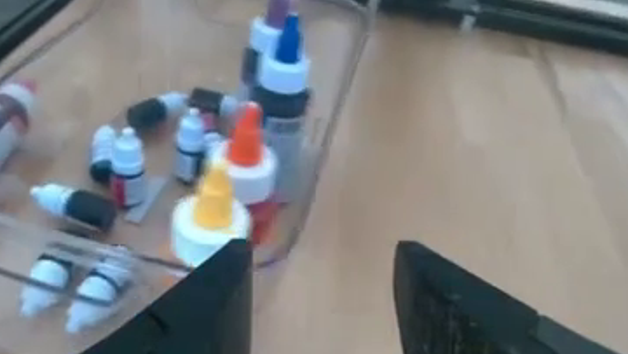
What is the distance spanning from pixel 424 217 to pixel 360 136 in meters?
0.091

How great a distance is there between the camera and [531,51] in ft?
2.053

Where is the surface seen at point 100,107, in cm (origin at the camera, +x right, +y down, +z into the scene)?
(-15.6, -5.1, 40.3)

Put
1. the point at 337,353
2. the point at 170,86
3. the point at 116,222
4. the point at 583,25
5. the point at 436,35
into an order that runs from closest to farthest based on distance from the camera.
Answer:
1. the point at 337,353
2. the point at 116,222
3. the point at 170,86
4. the point at 436,35
5. the point at 583,25

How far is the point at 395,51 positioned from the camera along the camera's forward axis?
0.564 metres

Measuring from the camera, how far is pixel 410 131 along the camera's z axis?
454 mm

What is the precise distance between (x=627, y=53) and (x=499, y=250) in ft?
1.376

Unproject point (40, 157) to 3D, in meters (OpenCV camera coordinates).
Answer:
(-0.173, -0.012, 0.347)

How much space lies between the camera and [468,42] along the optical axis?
61.5 cm

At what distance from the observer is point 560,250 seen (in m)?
0.373

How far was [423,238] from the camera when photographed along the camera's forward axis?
1.172 feet

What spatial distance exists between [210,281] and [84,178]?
0.286 metres

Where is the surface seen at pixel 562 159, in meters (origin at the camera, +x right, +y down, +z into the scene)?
(0.195, -0.014, 0.462)

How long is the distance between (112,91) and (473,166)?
27.6 cm

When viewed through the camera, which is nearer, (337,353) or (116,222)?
(337,353)

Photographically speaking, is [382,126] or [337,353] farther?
[382,126]

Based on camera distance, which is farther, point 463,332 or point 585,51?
point 585,51

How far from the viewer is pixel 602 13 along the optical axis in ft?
2.335

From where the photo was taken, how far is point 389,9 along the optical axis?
0.648 meters

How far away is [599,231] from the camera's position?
1.300ft

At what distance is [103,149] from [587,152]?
1.233ft

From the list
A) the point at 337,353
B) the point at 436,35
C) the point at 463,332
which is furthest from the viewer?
the point at 436,35

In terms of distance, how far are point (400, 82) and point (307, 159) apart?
16.0 cm
